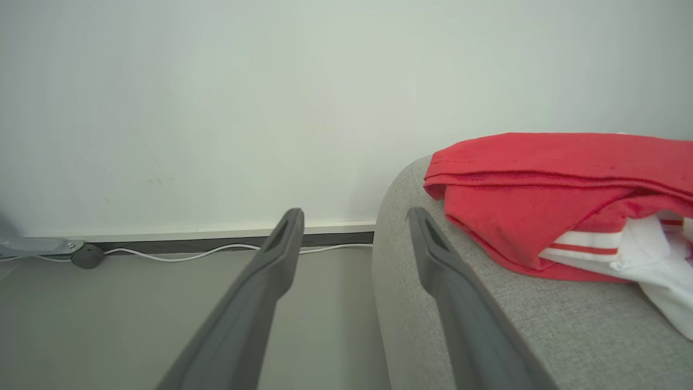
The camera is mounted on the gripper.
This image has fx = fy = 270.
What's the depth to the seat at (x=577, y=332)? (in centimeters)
13 cm
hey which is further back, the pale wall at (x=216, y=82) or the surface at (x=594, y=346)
the pale wall at (x=216, y=82)
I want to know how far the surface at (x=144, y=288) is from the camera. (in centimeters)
51 cm
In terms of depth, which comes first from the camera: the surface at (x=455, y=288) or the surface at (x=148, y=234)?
the surface at (x=455, y=288)
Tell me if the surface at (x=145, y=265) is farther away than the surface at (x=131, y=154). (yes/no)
yes
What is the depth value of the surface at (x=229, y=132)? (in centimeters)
46 cm
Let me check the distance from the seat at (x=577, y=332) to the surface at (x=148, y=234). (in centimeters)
69 cm
